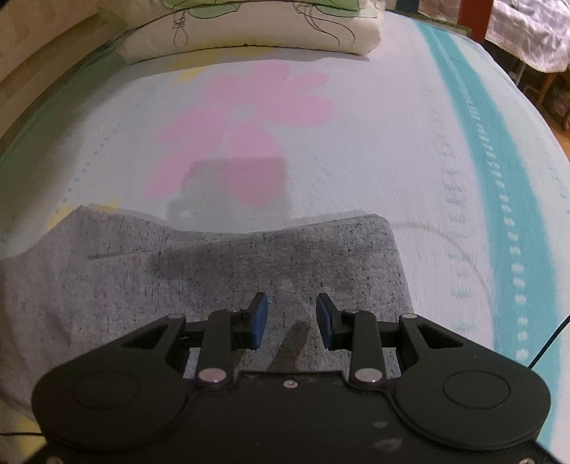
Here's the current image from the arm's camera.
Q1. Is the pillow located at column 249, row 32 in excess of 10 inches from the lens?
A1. Yep.

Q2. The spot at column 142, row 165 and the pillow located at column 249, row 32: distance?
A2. 13.7 inches.

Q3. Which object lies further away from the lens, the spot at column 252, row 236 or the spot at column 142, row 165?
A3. The spot at column 142, row 165.

